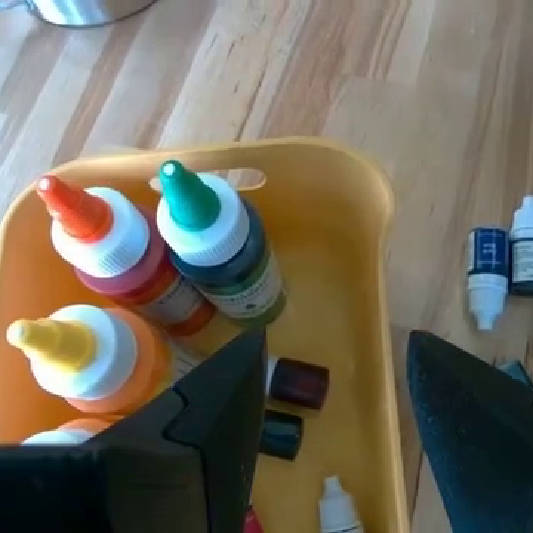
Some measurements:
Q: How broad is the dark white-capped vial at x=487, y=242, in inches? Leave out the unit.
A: 0.7
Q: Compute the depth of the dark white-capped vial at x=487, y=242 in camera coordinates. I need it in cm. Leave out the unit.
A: 22.4
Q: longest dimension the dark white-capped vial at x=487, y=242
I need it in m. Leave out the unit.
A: 0.049
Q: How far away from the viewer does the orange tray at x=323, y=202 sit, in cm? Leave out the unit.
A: 20.5
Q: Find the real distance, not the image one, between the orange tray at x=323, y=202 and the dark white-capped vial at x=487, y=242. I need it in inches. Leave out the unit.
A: 3.2
